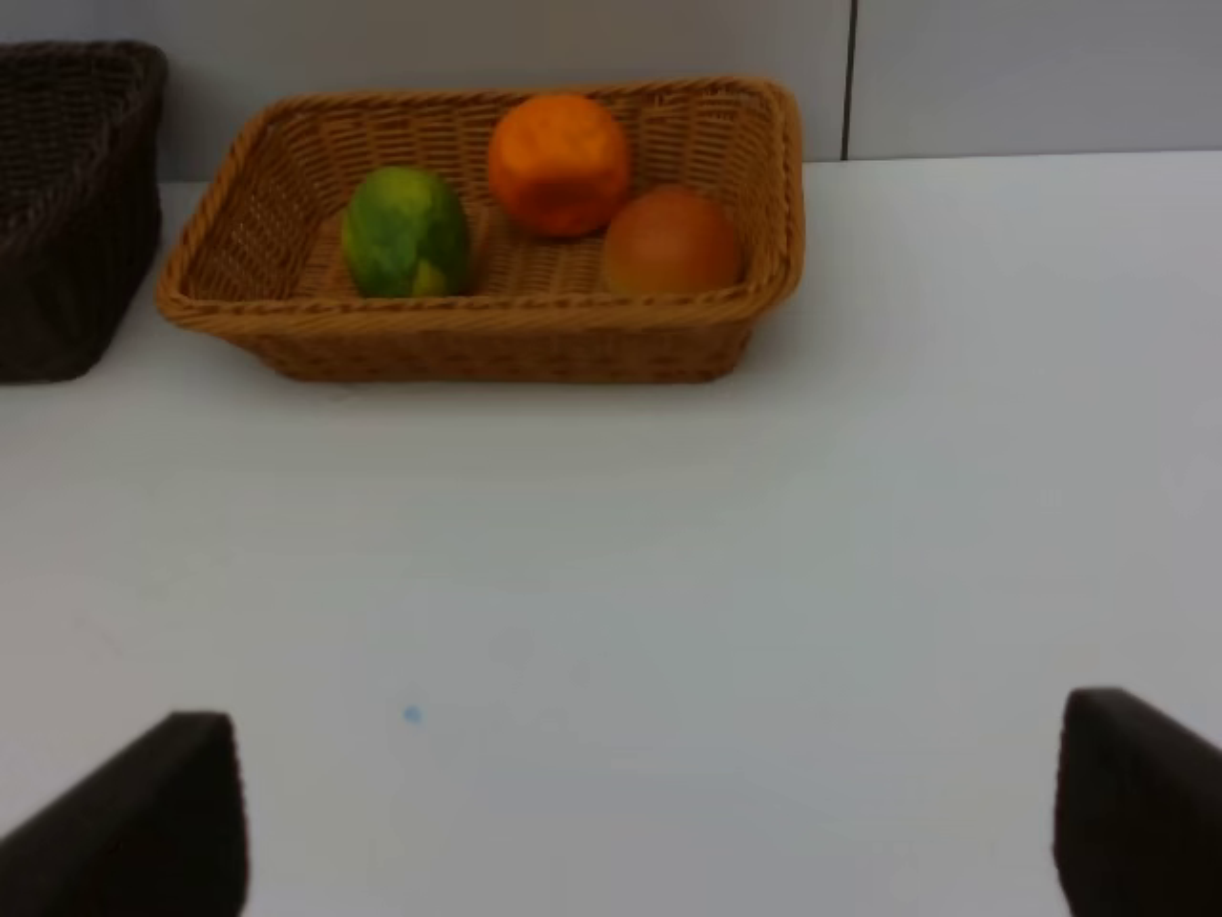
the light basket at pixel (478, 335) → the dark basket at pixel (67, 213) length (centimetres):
20
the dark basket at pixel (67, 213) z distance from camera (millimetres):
519
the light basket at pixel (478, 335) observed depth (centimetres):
49
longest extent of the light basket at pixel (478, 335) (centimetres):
29
